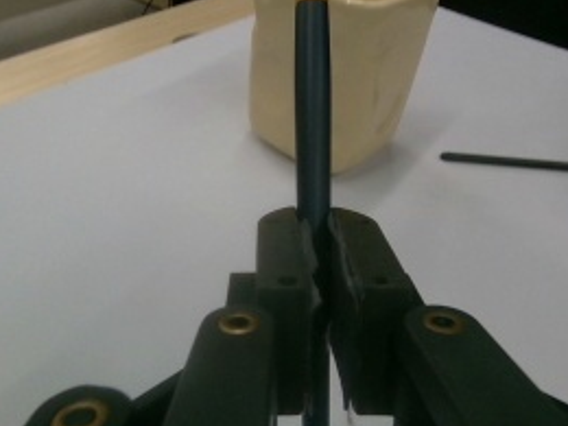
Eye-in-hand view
depth from camera for the surface at (523, 328)
Reply in plain English.
234 millimeters, roughly.
Judging from the image, how far is the cup seen at (372, 77) from the surface at (84, 16)? Reply in plain English.
About 1527 millimeters.
How far away from the viewer does the cup seen at (372, 77) sit? Reply in plain English.
Close to 254 millimeters.
In this picture, how far from the camera is the surface at (140, 99)? Reply in plain English.
Close to 344 millimeters.
What's the depth to the surface at (84, 16)? Reply in plain English.
1498 millimeters or so.
